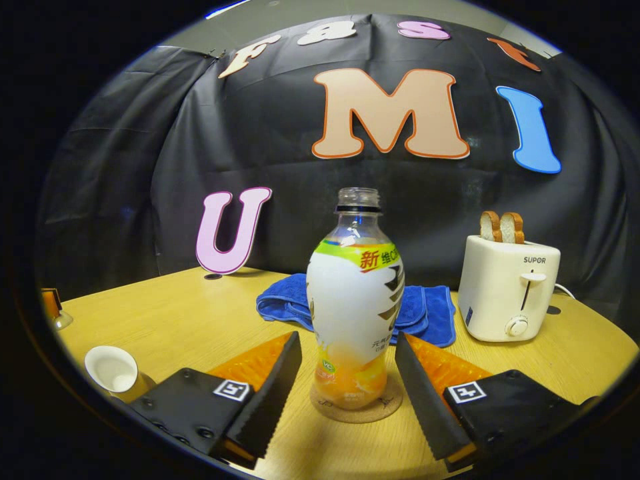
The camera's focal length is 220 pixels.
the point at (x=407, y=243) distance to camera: 0.514 m
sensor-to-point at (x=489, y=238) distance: 0.293 m
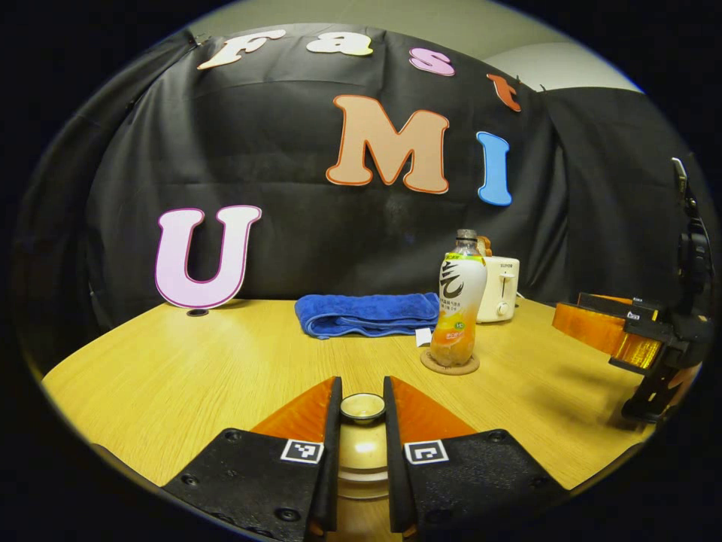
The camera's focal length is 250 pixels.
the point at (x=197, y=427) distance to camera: 0.141 m
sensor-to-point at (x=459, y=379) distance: 0.287 m
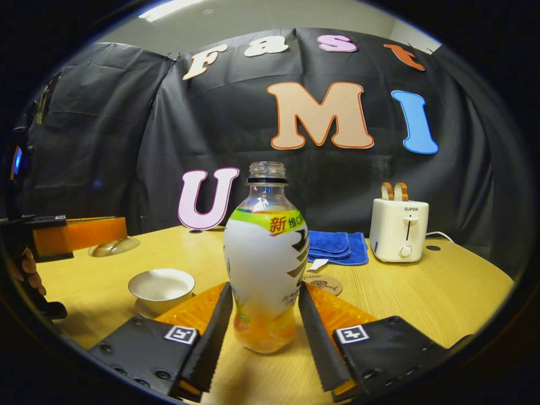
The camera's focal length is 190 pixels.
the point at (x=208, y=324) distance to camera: 0.075 m
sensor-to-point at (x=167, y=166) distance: 0.826 m
